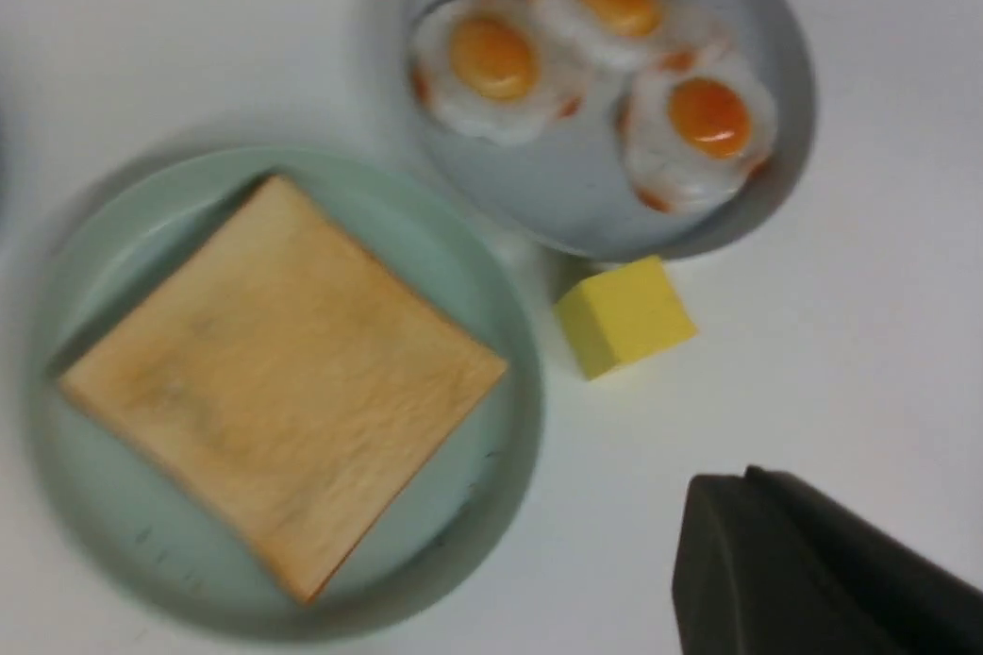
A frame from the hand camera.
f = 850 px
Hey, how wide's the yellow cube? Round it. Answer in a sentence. The span of the yellow cube from edge to edge is 2 inches.
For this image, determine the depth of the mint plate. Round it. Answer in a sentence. The range from the camera to the mint plate is 13 inches.
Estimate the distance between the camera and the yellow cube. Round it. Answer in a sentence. The estimated depth of the yellow cube from the camera is 13 inches.
